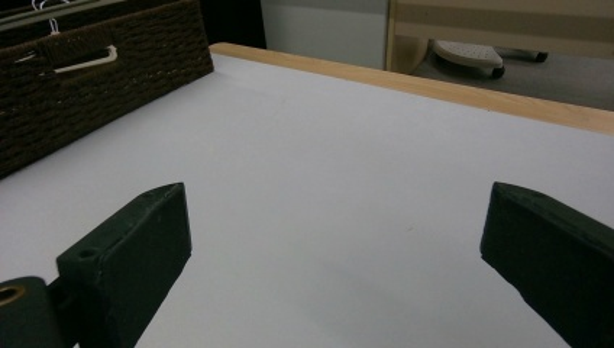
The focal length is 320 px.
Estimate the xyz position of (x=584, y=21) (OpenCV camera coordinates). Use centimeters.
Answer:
(92.6, -50.9, 104.5)

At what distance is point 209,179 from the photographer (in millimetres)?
333

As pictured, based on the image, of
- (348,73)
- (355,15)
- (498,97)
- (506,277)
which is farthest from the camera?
(355,15)

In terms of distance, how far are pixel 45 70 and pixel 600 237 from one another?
0.490 metres

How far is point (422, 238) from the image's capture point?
25.1 centimetres

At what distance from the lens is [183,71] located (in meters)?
0.504

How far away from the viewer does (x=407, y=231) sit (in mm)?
257

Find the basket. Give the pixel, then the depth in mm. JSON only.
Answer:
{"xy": [93, 87], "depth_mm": 410}

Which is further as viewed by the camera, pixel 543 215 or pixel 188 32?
pixel 188 32

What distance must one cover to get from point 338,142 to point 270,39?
1.571 metres

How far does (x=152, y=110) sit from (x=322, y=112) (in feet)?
0.830

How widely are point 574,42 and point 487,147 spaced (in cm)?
115.2

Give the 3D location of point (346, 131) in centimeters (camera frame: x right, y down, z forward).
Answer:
(4.8, -5.0, 37.3)

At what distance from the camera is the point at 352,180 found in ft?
1.012

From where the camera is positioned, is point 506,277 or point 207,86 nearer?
point 506,277

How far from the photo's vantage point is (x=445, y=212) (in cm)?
26.8

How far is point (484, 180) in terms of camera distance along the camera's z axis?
0.291 m

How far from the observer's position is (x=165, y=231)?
3.13 inches
